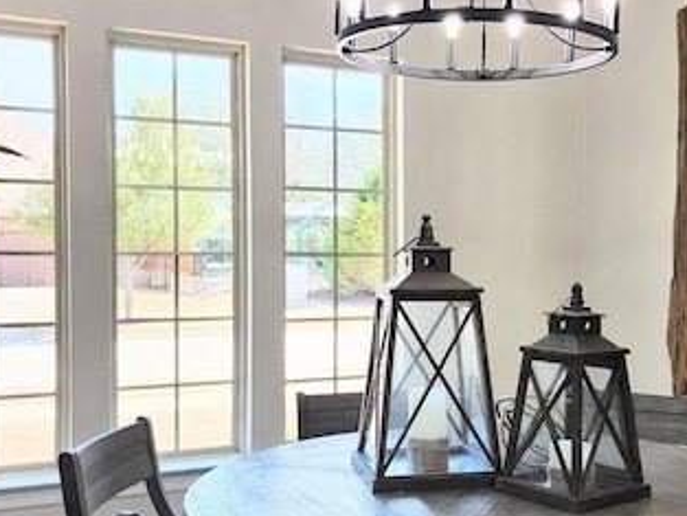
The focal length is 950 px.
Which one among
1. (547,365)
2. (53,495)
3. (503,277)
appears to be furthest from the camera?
(503,277)

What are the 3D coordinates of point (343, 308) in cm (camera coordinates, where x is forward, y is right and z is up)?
(411, 0, -22)

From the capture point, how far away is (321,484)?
82.9 inches

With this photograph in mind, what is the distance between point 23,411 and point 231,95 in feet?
4.84

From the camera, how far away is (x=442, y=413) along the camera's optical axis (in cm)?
207

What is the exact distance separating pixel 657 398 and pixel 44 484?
2.25 m

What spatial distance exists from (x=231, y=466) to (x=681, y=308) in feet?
7.06

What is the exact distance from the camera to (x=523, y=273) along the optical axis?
14.1 ft

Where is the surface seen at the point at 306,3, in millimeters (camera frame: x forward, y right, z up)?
(3909, -146, 1037)

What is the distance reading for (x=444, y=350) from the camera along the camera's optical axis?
6.74 ft

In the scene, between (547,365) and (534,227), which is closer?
(547,365)

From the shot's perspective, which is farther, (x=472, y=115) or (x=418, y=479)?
(x=472, y=115)

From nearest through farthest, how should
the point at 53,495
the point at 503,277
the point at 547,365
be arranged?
the point at 547,365 → the point at 53,495 → the point at 503,277

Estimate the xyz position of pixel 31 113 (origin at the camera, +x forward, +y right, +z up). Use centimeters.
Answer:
(370, -117, 54)

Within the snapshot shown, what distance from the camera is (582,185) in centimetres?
440

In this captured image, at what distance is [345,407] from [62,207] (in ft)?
4.79

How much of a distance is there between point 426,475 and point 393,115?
240 centimetres

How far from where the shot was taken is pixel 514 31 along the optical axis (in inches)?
94.5

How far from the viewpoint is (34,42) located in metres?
3.70

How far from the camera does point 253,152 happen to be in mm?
3865

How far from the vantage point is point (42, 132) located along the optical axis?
12.2ft

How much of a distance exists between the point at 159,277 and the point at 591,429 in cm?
231

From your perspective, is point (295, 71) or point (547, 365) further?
point (295, 71)
